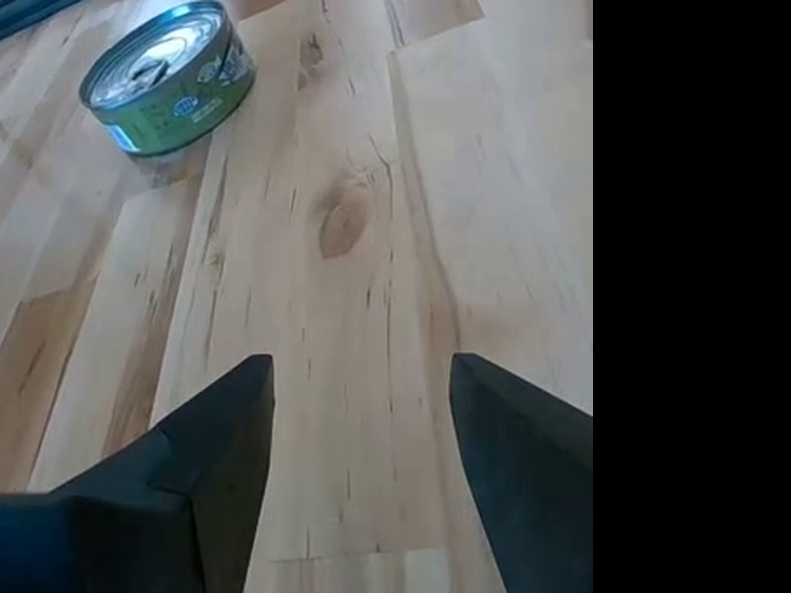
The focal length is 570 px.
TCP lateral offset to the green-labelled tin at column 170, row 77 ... 7.7 centimeters left.
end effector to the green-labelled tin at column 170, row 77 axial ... 17.4 centimeters.
